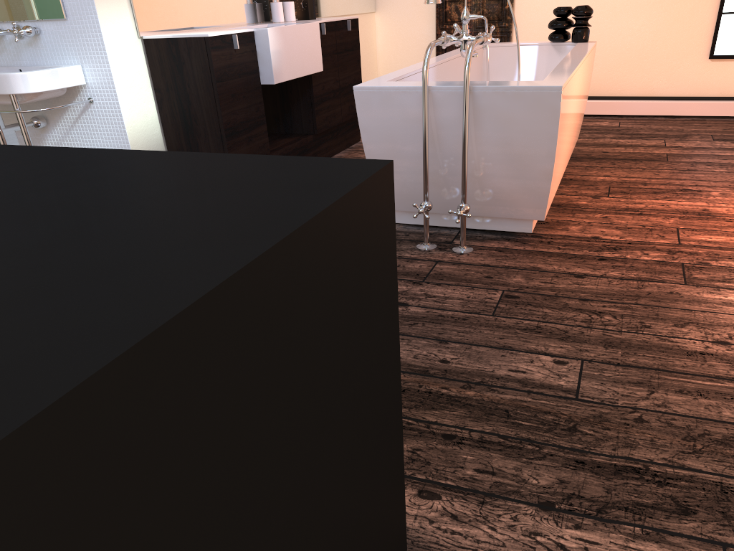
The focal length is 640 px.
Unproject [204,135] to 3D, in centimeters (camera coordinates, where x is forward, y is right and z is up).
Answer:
(316, -81, 82)

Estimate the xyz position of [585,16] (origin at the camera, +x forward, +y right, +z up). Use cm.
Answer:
(387, 133, 173)

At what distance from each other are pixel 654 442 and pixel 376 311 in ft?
3.20

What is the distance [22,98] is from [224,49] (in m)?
0.92

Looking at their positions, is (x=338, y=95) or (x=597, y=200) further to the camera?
(x=338, y=95)

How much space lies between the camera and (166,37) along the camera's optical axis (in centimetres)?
299

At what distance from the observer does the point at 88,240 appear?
61cm

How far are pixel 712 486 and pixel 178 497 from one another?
50.0 inches

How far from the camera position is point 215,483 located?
54 centimetres

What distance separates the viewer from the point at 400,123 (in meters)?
2.56

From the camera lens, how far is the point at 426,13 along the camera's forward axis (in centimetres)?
558

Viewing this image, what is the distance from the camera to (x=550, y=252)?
2.59 m

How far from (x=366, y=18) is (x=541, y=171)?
3706mm

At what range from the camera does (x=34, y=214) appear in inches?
27.3

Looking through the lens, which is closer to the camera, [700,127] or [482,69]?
[482,69]

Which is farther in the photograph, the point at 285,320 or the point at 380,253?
the point at 380,253

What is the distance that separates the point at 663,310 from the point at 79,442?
206 centimetres

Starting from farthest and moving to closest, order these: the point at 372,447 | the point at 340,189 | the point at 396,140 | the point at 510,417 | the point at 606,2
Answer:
the point at 606,2 > the point at 396,140 > the point at 510,417 > the point at 372,447 > the point at 340,189

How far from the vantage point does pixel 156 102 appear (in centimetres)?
318

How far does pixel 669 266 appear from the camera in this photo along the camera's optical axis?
2413mm

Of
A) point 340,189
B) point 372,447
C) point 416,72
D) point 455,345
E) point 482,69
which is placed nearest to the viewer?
point 340,189

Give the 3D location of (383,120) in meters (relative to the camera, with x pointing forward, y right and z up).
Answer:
(2.58, 0.07, 0.73)

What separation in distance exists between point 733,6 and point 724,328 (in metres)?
3.98
